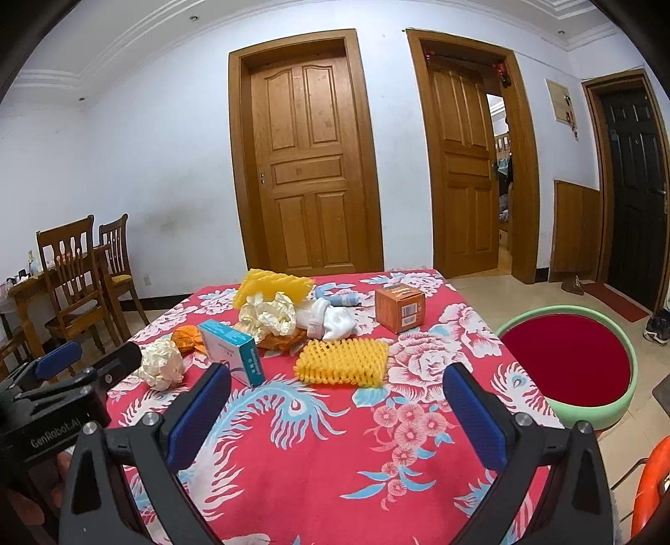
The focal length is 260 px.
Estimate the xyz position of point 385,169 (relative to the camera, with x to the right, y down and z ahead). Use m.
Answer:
(0.324, -0.783, 1.497)

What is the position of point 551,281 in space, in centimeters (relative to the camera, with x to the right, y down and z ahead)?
(187.5, -9.0, 164.4)

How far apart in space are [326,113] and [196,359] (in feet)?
6.19

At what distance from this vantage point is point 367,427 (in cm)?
17.2

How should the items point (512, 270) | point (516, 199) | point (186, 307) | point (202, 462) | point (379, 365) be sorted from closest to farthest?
point (202, 462) < point (379, 365) < point (186, 307) < point (516, 199) < point (512, 270)

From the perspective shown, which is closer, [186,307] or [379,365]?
[379,365]

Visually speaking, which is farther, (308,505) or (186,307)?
(186,307)

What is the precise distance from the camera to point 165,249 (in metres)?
1.78

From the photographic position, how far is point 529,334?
0.33 metres

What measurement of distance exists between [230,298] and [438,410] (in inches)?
16.84

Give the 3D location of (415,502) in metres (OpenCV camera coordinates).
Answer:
(0.047, 0.123, 0.107)

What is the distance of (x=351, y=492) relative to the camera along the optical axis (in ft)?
0.40

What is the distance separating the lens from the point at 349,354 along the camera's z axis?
9.37 inches

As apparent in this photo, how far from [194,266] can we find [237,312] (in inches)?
67.76

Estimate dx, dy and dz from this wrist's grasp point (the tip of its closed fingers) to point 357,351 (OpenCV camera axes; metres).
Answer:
(0.020, 0.020, 0.112)

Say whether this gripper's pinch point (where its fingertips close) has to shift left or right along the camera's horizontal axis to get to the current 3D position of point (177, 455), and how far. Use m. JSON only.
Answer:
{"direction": "left", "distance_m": 0.050}

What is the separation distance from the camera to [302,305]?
306mm

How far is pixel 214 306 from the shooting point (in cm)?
44.7

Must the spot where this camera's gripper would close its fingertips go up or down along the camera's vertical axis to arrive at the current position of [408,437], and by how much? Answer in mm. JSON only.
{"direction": "down", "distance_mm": 68}

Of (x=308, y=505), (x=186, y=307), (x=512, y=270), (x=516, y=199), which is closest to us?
(x=308, y=505)

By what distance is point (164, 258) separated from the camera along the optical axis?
1812 mm

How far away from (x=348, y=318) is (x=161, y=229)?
2094mm

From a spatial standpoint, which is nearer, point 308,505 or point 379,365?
point 308,505

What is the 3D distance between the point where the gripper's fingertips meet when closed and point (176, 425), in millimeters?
85

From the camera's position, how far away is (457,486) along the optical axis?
0.362ft

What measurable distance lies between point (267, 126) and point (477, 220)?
1.86m

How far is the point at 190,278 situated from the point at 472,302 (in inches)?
83.90
